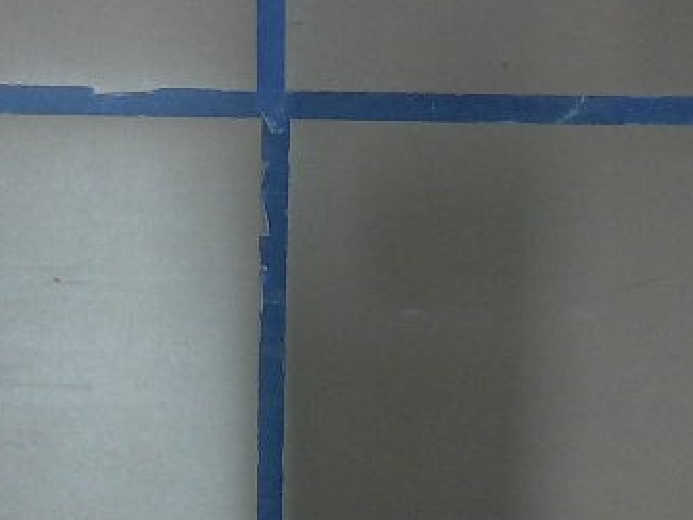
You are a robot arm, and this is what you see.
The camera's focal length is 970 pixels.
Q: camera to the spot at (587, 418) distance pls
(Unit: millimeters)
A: 365
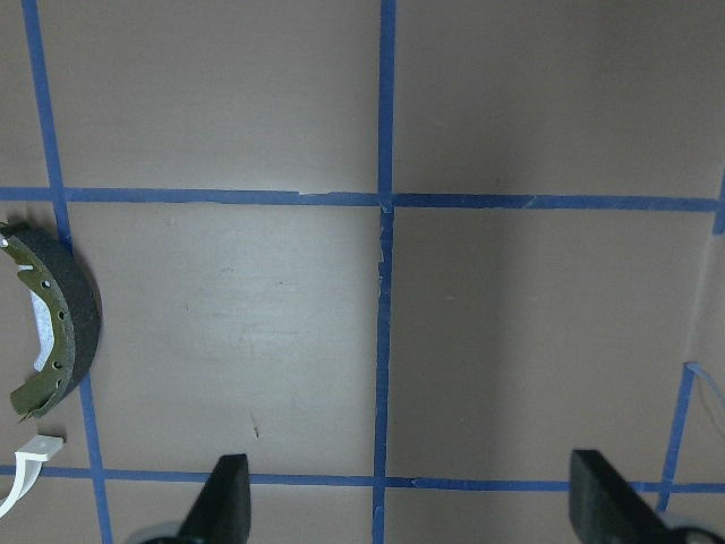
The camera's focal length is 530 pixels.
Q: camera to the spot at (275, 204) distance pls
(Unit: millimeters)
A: 384
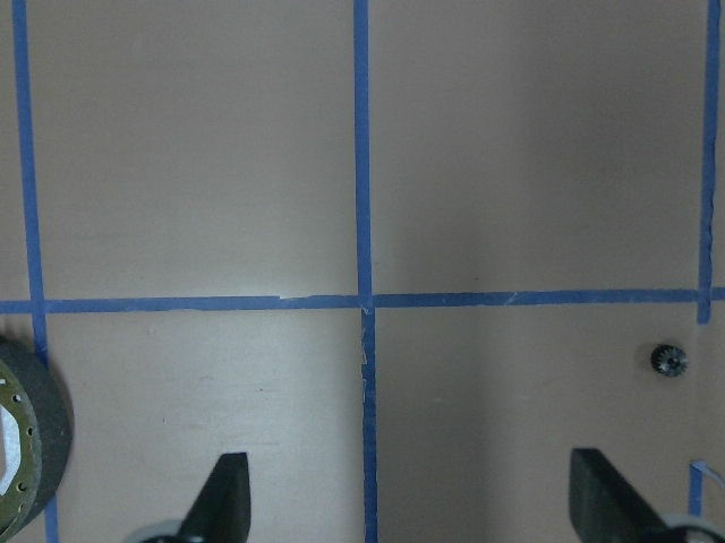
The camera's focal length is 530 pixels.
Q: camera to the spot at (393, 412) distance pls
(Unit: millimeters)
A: 386
